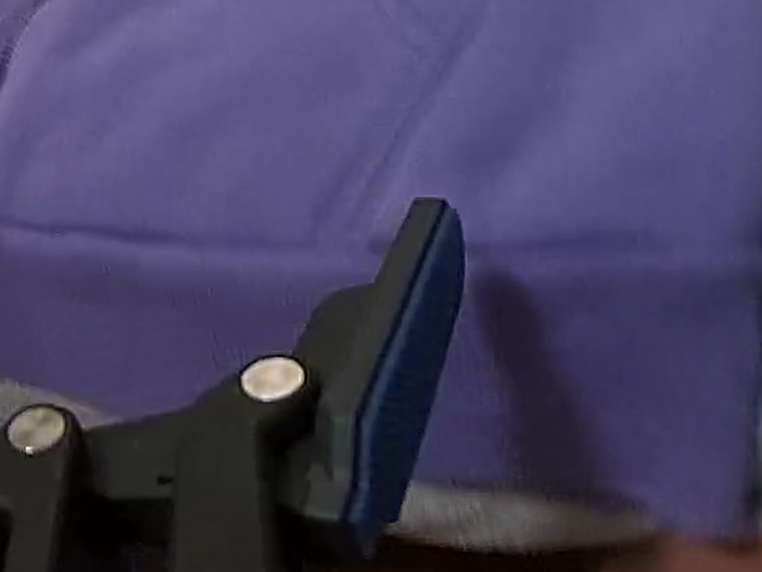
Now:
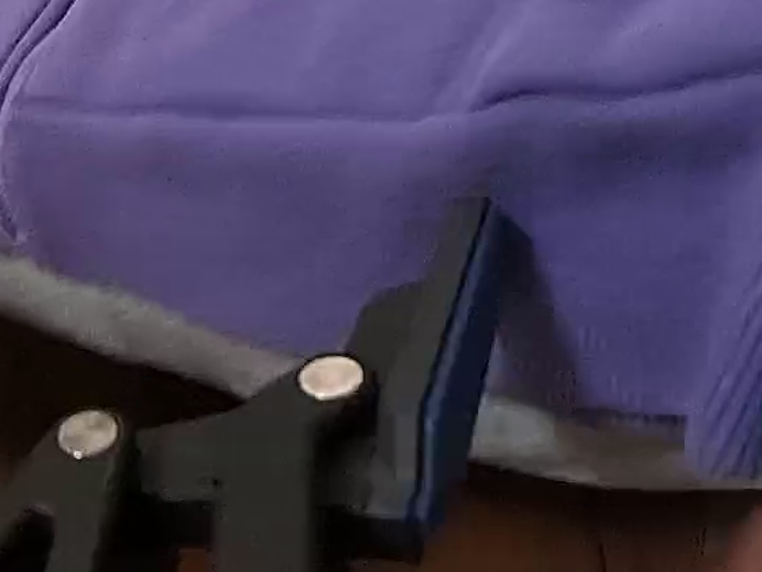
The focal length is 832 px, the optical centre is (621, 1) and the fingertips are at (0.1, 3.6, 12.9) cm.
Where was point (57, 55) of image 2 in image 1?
out of view
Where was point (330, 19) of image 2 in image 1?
[226, 154]
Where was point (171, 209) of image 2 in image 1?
[89, 321]
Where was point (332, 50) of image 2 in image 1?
[229, 184]
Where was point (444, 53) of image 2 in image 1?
[326, 192]
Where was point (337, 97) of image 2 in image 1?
[237, 227]
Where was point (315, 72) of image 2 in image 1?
[216, 203]
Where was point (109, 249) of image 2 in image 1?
[34, 356]
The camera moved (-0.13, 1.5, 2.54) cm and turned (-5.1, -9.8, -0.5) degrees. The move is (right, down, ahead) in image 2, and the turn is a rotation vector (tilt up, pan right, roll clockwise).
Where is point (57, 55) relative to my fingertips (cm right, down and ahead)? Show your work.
Same point in image 1: out of view, so can't triangulate
Depth by eye ≈ 18.4 cm
Right of the camera ≈ -15.0 cm
Down from the camera ≈ 1.4 cm
From the fingertips = (right, down, depth) - fingertips = (-15.0, 1.4, 18.4) - (0.1, 3.6, 12.9) = (-15.1, -2.2, 5.5) cm
Between the fingers? no
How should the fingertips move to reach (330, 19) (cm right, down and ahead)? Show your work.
Same point in image 1: (226, 154)
Lens distortion: too large to triangulate
Depth by eye ≈ 15.4 cm
Right of the camera ≈ -5.6 cm
Down from the camera ≈ 0.3 cm
From the fingertips = (right, down, depth) - fingertips = (-5.6, 0.3, 15.4) - (0.1, 3.6, 12.9) = (-5.7, -3.3, 2.5) cm
Between the fingers? no
